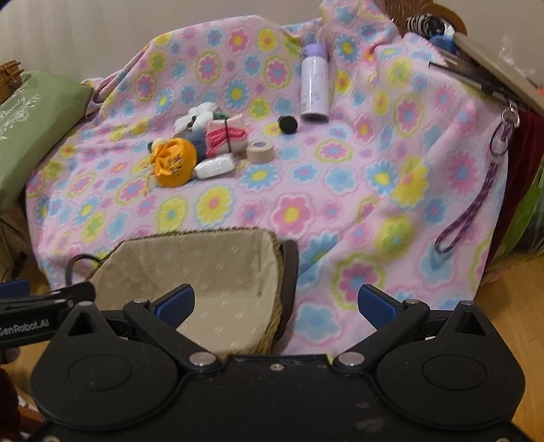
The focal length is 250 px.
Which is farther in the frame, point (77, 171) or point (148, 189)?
point (77, 171)

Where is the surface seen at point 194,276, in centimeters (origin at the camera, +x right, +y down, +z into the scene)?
(-11.6, 7.0, 33.4)

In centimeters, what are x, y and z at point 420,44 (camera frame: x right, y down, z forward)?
(24.5, -31.5, 30.3)

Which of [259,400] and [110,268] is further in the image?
[110,268]

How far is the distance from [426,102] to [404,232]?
0.581ft

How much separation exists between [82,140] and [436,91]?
29.98 inches

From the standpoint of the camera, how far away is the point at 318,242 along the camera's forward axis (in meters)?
0.306

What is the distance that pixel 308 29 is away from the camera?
1.572ft

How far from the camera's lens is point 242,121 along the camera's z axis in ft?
1.336

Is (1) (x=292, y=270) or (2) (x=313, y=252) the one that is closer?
(1) (x=292, y=270)

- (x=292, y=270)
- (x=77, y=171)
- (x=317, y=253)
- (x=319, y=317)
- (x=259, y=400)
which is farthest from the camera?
(x=77, y=171)

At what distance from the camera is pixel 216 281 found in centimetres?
33.7

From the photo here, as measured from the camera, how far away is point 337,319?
0.276 metres

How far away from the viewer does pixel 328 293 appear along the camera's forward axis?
0.978 feet

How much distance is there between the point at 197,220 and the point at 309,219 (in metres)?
0.151

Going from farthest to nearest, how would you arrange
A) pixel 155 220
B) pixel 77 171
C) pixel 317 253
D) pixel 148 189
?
1. pixel 77 171
2. pixel 148 189
3. pixel 155 220
4. pixel 317 253

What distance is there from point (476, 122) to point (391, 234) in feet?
0.534

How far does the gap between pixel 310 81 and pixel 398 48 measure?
0.679ft

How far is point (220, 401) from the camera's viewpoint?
42 mm

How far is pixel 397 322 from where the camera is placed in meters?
0.072

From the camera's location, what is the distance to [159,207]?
13.72 inches

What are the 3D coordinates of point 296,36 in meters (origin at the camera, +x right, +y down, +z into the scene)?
(0.043, -0.451, 0.481)

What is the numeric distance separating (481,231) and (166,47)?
2.337ft
